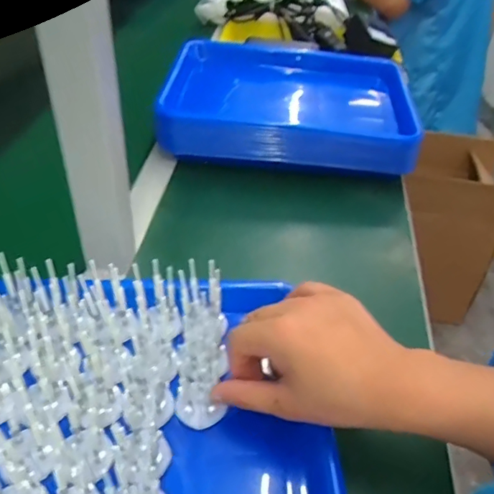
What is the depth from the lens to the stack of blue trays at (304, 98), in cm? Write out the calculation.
Edges: (156, 98), (419, 120)
True span across the view ≈ 36.9 cm
Span in pixels = √((419 − 156)² + (120 − 98)²) = 264 px
Focal length ≈ 510 px
Depth = focal length × true span ÷ span in pixels = 510 × 36.9 ÷ 264 = 71.3 cm
